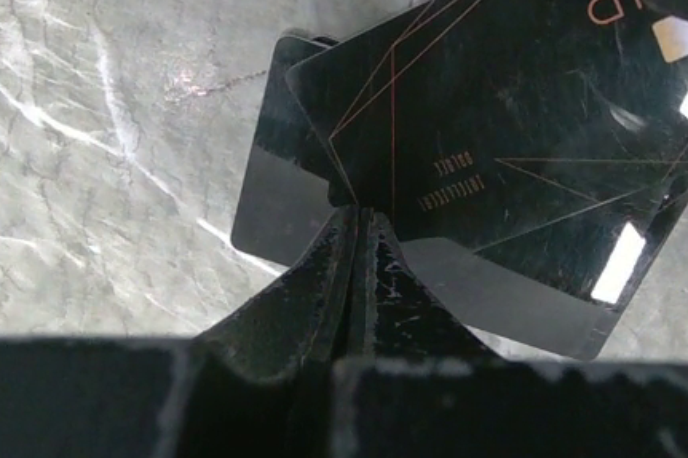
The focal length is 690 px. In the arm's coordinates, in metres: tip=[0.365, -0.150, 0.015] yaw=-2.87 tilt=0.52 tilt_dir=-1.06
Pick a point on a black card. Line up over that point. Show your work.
Black card: at (519, 109)
Where the gripper would land: (369, 212)
Error right in the picture ~ 0.031 m
Error up in the picture ~ 0.027 m
Picture right, in the arm's axes = (cos(yaw), sin(yaw)) = (cos(-2.87), sin(-2.87)) = (-0.963, -0.268)
Picture up, in the arm's axes = (-sin(yaw), cos(yaw)) = (0.268, -0.963)
Move = error right * picture right + error up * picture up = 0.031 * (-0.963, -0.268) + 0.027 * (0.268, -0.963) = (-0.023, -0.034) m
Target = tip + move = (0.365, -0.150) + (-0.023, -0.034) = (0.342, -0.184) m
Length of the move = sqrt((-0.023)**2 + (-0.034)**2) = 0.041 m
Already lined up (within 0.02 m)? 0.041 >= 0.02, so no
